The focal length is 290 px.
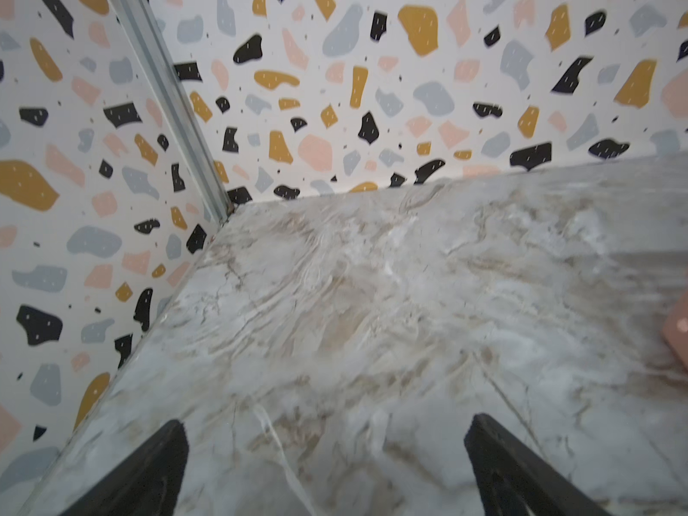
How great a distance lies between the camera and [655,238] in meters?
0.304

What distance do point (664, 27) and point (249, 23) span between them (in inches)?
19.71

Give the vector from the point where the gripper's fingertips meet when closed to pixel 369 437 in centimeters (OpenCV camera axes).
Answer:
(2.3, 6.2, 10.7)

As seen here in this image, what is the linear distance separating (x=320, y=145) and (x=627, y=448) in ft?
1.492

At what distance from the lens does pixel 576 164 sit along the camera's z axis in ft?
1.524

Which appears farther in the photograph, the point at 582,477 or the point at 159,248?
the point at 159,248

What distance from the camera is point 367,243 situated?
1.219 feet

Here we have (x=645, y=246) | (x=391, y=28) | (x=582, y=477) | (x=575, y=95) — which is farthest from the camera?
(x=575, y=95)

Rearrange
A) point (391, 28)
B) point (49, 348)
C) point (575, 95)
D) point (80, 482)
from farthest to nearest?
point (575, 95) > point (391, 28) > point (49, 348) > point (80, 482)

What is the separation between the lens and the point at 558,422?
0.191m

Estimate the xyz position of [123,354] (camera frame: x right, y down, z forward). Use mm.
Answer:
(-272, 111, 337)

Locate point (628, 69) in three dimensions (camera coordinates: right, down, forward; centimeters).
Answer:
(35.6, -22.1, 39.7)

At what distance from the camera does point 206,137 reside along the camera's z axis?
47.7 cm

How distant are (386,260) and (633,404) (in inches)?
8.52

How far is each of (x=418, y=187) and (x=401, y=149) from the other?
0.065 meters

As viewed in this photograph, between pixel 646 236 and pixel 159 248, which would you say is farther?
pixel 159 248

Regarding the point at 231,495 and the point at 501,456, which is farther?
the point at 231,495

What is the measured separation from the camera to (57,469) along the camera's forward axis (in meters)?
0.209

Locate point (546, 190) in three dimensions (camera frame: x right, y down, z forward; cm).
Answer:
(26.3, -8.1, 39.7)

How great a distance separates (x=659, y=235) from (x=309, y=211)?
1.310 ft

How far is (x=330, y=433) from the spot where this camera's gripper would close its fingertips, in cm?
12.8

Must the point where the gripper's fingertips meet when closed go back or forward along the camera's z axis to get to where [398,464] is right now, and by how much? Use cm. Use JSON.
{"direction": "forward", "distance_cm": 9.2}

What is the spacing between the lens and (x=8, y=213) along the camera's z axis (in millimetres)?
246

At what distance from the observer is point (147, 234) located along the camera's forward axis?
0.387m

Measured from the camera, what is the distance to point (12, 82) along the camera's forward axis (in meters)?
0.257

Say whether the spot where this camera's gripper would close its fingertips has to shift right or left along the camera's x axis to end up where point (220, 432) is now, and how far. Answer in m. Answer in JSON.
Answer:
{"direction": "left", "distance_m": 0.090}

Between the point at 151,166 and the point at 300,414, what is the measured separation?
1.260 ft
